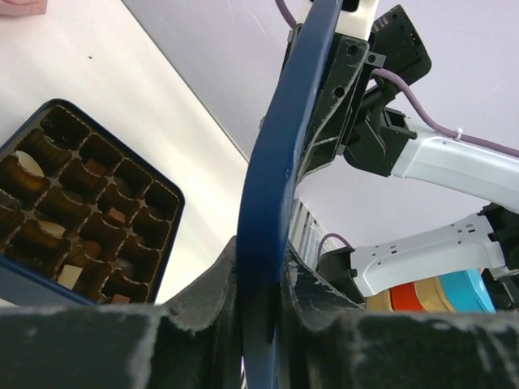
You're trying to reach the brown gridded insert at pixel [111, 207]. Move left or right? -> Hmm, left.
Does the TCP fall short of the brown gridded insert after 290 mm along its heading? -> no
